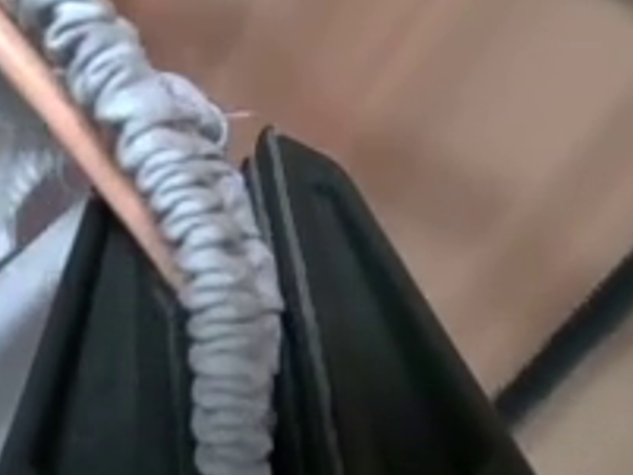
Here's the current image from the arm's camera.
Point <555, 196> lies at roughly eighty centimetres from the camera.
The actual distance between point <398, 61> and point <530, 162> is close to twelve centimetres.
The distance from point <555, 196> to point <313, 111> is nineteen centimetres.
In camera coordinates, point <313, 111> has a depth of eighty centimetres.
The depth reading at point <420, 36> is seventy-five centimetres.
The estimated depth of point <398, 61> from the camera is seventy-six centimetres.
